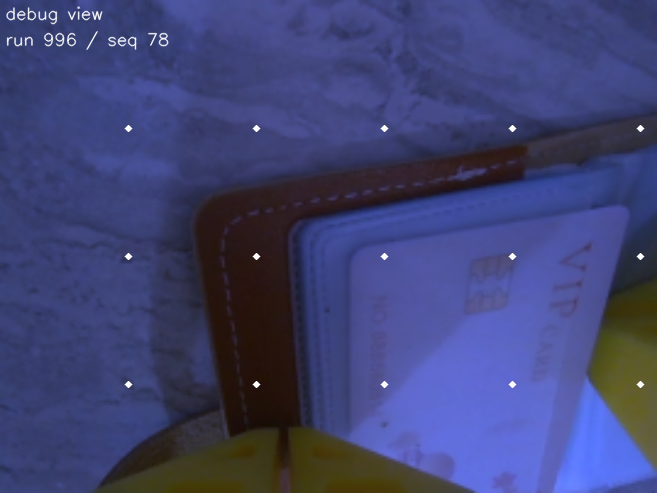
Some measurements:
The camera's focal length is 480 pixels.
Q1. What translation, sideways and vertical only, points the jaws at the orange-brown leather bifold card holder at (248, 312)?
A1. 0.006 metres to the left, 0.032 metres up

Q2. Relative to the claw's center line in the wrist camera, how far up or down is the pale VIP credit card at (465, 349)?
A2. 0.020 metres up

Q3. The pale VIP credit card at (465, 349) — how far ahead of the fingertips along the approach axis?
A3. approx. 0.007 metres

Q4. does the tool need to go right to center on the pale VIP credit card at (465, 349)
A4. yes

